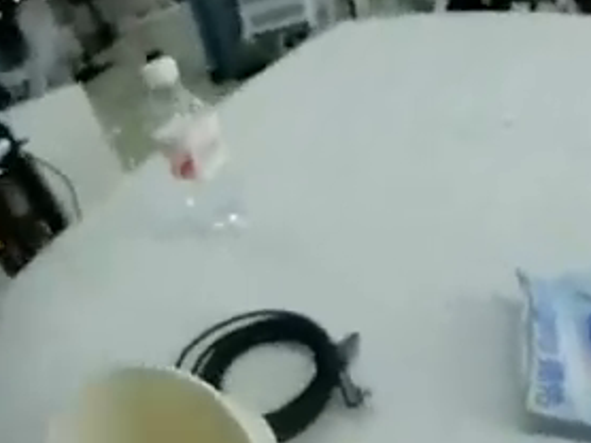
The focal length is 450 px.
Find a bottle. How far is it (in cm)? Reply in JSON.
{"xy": [186, 126], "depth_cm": 38.8}
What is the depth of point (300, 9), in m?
2.339
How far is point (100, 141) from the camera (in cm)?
204.2
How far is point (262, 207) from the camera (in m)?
0.460
